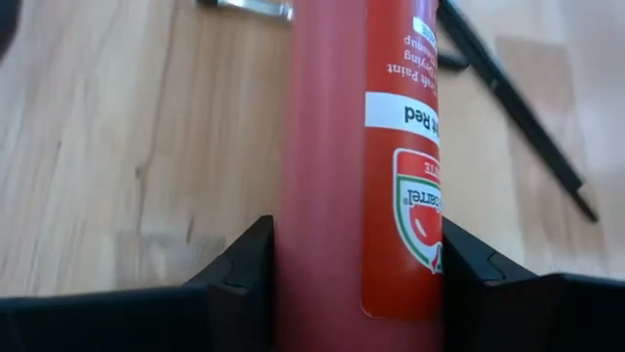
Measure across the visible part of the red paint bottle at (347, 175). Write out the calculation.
Physical size ≈ 3.9 cm
Opposite edges: (285, 176), (439, 175)
Size in the image = √((439 − 285)² + (176 − 175)²) = 154 px
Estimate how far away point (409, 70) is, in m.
0.080
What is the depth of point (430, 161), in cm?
7.8
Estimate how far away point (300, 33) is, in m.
0.088
